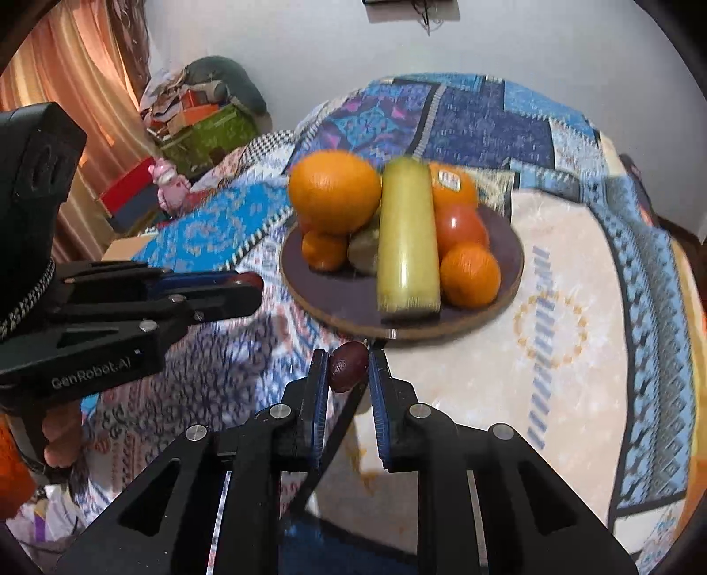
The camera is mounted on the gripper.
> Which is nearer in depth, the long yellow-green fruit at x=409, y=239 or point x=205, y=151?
The long yellow-green fruit at x=409, y=239
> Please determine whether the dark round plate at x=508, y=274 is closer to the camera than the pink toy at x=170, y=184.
Yes
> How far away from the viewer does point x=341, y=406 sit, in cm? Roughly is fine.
Roughly 14cm
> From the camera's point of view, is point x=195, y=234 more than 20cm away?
Yes
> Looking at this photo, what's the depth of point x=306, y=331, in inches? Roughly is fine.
Roughly 7in
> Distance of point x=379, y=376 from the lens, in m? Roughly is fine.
Roughly 0.10m
